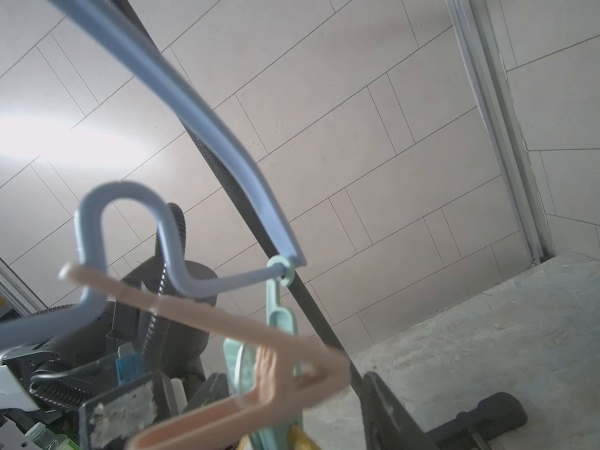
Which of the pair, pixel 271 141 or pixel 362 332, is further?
pixel 362 332

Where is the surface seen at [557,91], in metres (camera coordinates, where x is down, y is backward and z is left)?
(-0.172, -0.374, -0.357)

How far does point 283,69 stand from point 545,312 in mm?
586

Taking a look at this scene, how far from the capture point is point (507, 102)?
448 millimetres

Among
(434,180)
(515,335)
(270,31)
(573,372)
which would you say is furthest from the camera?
(434,180)

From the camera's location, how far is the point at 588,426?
0.282 m

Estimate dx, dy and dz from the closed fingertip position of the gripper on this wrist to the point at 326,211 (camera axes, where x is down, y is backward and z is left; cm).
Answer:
(-7.9, -44.6, -5.6)

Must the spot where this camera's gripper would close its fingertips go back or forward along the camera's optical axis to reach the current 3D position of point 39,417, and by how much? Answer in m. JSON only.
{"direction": "forward", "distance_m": 0.115}

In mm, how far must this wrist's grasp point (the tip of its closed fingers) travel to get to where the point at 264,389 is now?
18

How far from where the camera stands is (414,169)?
507mm

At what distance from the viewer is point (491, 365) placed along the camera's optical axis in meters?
0.388

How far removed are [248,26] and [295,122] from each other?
0.564ft

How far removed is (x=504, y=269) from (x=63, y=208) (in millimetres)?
974

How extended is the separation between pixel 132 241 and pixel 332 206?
460 millimetres

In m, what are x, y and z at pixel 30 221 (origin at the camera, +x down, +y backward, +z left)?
(-0.008, -0.560, 0.621)

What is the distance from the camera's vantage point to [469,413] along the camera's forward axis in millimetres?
330

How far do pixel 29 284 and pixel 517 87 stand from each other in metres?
1.091

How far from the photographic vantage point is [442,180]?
508 mm

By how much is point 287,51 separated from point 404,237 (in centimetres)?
40.8

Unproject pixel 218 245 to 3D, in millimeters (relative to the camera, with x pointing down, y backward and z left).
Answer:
(46, -566, 188)

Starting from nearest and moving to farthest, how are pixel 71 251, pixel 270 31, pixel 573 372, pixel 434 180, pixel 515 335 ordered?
pixel 573 372, pixel 515 335, pixel 270 31, pixel 434 180, pixel 71 251

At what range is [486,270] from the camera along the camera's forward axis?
54.8 centimetres

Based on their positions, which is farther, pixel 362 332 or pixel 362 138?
pixel 362 332

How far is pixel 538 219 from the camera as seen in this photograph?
0.494 metres

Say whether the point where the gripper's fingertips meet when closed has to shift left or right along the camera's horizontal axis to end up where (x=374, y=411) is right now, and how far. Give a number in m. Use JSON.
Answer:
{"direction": "right", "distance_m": 0.025}

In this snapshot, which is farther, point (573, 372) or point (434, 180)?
point (434, 180)

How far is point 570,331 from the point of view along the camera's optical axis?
0.370 meters
